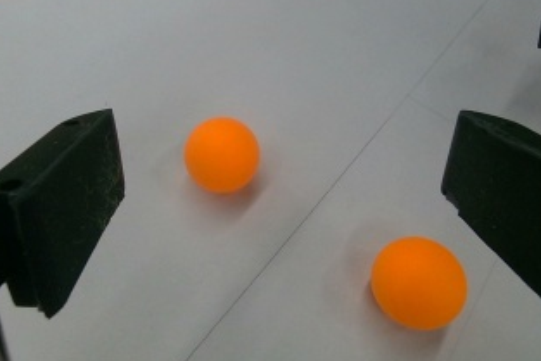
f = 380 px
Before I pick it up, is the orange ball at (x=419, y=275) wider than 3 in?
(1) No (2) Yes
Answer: 1
